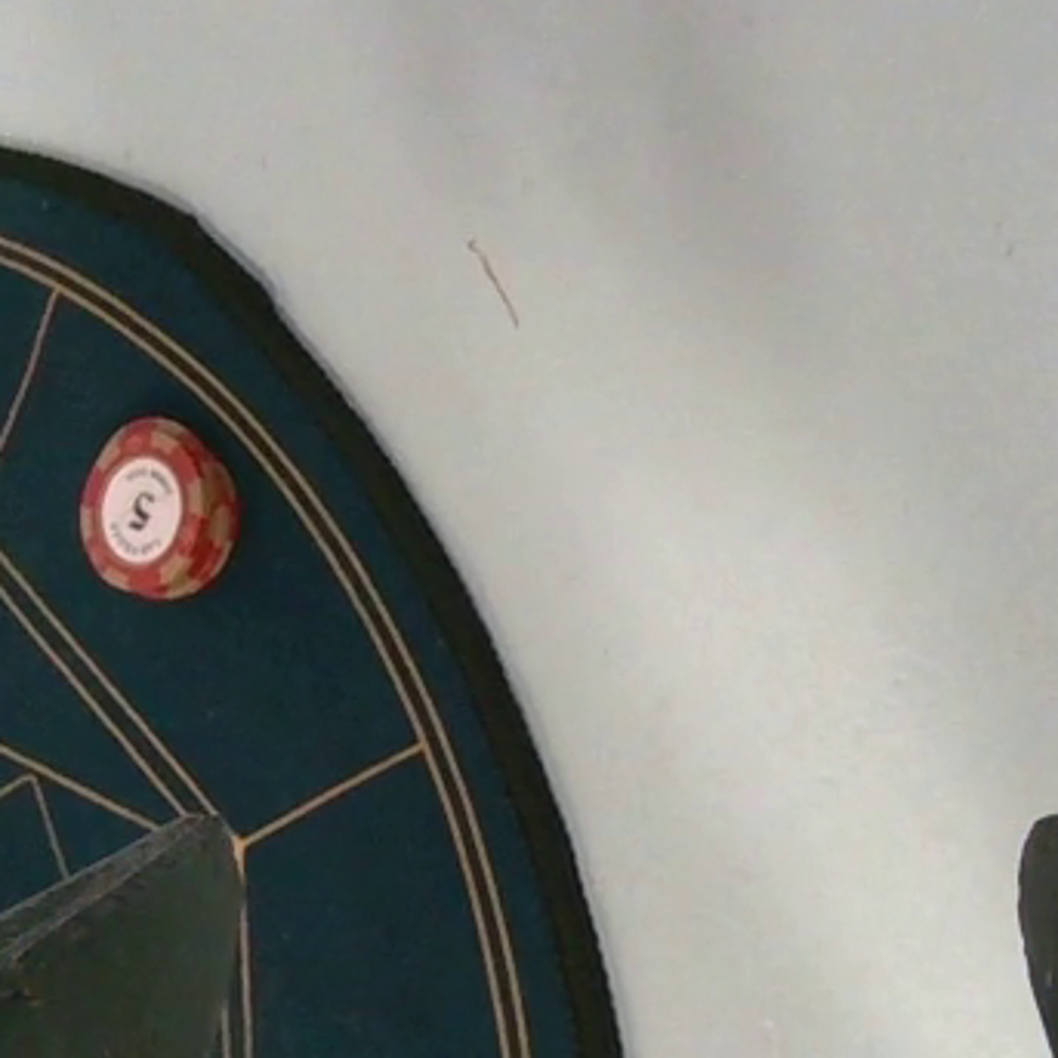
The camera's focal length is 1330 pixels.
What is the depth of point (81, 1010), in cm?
10.8
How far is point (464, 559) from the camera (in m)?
0.309
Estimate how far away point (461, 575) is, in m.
0.310
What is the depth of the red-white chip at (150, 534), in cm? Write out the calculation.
Actual span ≈ 4.1 cm
Edge pixels: (124, 587), (198, 438)
Span in pixels = √((198 − 124)² + (587 − 438)²) = 166 px
Depth = focal length × actual span / span in pixels = 1330 × 4.1 / 166 = 32.8 cm
